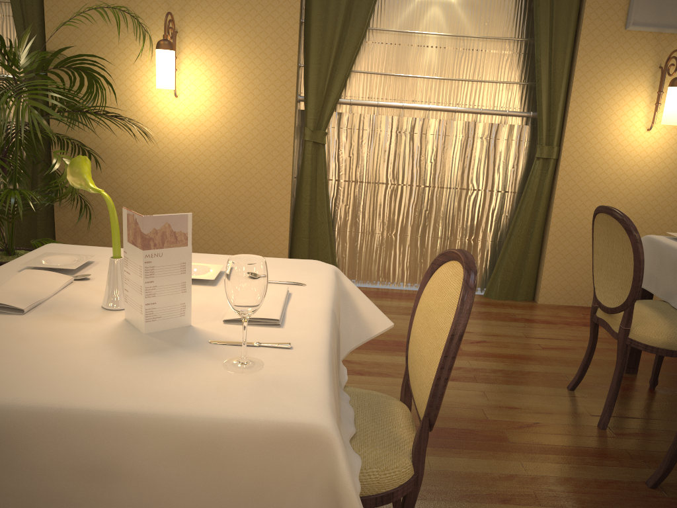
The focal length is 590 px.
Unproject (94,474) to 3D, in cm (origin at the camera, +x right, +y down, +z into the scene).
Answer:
(-43, 39, 103)

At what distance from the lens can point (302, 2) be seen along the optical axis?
3.99m

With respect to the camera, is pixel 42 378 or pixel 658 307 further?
pixel 658 307

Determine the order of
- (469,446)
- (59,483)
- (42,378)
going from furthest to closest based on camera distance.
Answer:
1. (469,446)
2. (42,378)
3. (59,483)

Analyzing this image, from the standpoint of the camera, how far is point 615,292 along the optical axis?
8.39 feet

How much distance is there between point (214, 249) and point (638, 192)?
3003mm

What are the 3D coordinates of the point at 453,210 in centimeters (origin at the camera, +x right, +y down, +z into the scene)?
(84, -32, 430)

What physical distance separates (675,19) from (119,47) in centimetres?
363

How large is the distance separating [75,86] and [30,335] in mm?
3111

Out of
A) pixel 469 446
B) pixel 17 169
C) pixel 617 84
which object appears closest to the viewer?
pixel 469 446

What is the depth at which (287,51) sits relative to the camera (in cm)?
386

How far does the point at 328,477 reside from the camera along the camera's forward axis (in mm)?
1031

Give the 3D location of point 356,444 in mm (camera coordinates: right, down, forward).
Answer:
(43, 470, 1446)

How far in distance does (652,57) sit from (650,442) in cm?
262

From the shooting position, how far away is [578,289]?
426 centimetres

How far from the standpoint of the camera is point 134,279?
135 centimetres

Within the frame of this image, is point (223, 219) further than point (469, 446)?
Yes

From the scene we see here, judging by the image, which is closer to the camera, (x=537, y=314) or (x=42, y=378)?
(x=42, y=378)

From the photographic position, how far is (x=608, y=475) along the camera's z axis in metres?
2.23

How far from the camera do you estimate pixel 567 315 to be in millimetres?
4067

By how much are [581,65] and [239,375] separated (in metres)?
3.58

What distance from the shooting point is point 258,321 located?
1.45 meters

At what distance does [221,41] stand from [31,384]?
3.22m
